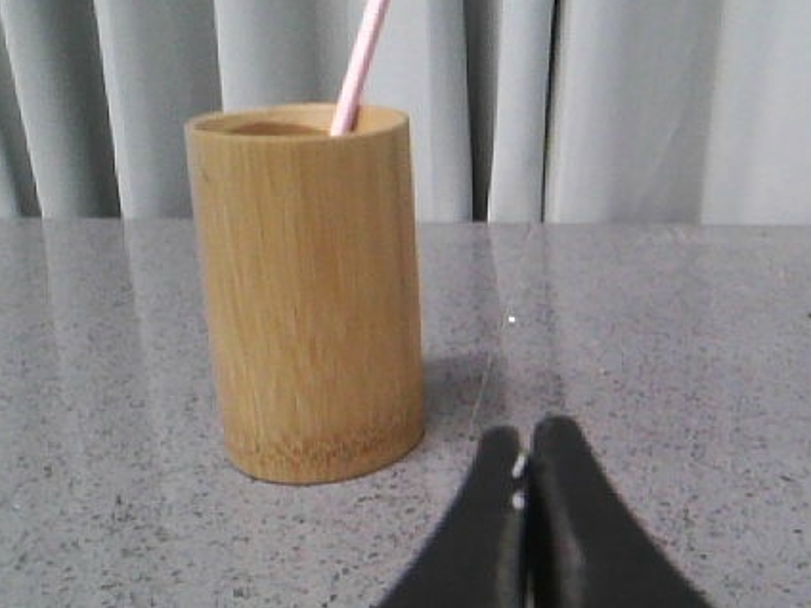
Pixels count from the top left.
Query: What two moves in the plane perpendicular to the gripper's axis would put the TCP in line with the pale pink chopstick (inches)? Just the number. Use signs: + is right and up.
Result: (-2.6, +0.9)
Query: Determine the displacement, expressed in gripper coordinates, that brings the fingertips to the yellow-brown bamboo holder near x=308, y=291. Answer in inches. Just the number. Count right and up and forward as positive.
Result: (-3.1, -2.4, +7.9)
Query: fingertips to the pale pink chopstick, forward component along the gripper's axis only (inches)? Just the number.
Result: 11.7
